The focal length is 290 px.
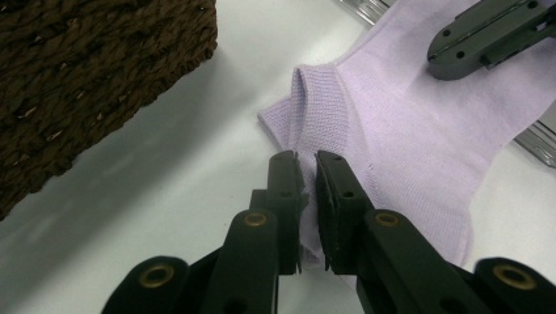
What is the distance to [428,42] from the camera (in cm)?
13.9

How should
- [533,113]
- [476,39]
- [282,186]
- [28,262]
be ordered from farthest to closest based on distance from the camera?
[533,113] > [476,39] > [28,262] > [282,186]

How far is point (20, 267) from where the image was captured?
10.0 cm

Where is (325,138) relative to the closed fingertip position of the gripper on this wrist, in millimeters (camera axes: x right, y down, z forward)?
(7, -14, -13)

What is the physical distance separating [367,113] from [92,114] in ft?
0.35

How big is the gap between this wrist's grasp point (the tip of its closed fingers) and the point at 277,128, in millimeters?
25

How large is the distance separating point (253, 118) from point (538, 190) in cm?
13.9

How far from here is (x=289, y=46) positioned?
144 millimetres

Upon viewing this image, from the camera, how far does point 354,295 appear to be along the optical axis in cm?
11.1

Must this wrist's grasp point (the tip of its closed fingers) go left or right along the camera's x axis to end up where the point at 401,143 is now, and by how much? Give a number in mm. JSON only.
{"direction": "right", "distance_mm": 42}

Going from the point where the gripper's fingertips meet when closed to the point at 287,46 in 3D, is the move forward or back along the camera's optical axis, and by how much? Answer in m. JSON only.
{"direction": "forward", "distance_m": 0.030}

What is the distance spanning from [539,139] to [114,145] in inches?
7.81

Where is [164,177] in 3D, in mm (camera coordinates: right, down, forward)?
(-46, 8, 116)

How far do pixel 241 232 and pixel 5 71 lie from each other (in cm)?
7.4

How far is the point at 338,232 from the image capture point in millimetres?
71

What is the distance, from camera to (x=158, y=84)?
0.382ft

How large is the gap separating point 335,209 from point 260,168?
5.5 cm

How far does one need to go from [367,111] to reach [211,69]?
74mm

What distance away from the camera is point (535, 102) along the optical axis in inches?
5.63

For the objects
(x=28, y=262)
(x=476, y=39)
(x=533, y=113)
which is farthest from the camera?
(x=533, y=113)

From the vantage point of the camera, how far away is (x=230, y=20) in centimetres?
14.4

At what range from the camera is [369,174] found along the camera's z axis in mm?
107

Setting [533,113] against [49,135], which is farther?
[533,113]

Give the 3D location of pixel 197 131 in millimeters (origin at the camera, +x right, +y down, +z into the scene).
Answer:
(-35, -11, 124)

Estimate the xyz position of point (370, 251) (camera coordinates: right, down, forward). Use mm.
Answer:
(20, 21, 62)

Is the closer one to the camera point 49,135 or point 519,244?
point 49,135
